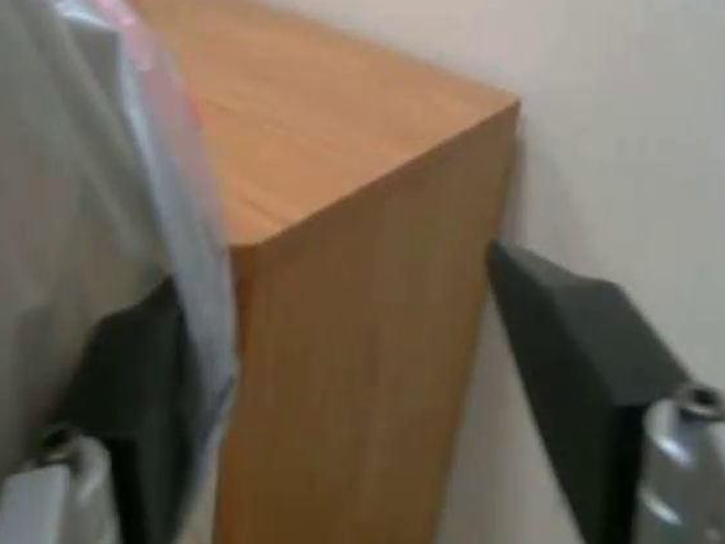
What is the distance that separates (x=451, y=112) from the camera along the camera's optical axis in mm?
446

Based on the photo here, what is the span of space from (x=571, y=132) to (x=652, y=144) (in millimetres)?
57

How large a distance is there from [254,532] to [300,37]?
325 millimetres

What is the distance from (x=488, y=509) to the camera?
63.0 cm

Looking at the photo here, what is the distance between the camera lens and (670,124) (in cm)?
46.8

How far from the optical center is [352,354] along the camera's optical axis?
0.368m

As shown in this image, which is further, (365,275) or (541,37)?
(541,37)

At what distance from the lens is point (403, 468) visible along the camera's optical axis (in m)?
0.514

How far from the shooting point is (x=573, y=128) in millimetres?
505

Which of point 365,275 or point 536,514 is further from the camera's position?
point 536,514

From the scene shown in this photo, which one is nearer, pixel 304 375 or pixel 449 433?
pixel 304 375

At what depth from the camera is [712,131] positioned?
0.456 metres

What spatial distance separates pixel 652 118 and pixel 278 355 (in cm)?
32.6

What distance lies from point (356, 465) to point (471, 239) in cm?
16.1

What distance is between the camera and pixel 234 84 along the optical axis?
0.410 meters

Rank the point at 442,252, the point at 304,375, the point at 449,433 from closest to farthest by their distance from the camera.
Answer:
the point at 304,375 → the point at 442,252 → the point at 449,433

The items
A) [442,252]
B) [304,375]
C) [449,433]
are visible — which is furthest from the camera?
[449,433]

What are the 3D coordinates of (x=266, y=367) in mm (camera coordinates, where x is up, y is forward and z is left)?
(-33, 291, 45)

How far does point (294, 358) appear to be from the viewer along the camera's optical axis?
1.019 ft

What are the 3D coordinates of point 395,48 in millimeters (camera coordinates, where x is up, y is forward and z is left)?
(148, 560, -28)

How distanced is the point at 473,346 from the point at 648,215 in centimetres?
17.0

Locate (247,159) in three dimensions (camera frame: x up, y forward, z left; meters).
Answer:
(0.043, 0.317, 0.059)

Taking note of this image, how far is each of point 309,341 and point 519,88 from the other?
0.286 metres
